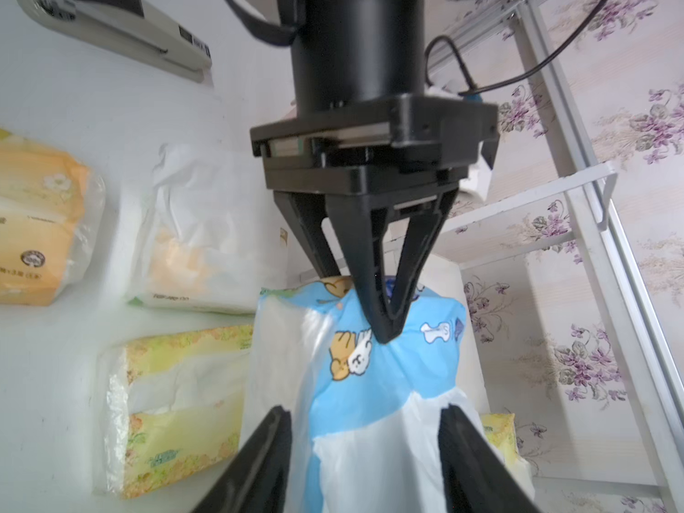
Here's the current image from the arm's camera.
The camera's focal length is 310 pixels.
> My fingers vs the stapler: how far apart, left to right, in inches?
Left 9.4 inches.
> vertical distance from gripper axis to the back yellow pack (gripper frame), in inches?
Up 1.0 inches.
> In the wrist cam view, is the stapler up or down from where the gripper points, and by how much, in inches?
Up 5.6 inches.
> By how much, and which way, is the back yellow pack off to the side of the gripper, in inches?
Left 8.7 inches.
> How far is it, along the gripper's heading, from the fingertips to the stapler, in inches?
About 10.3 inches.
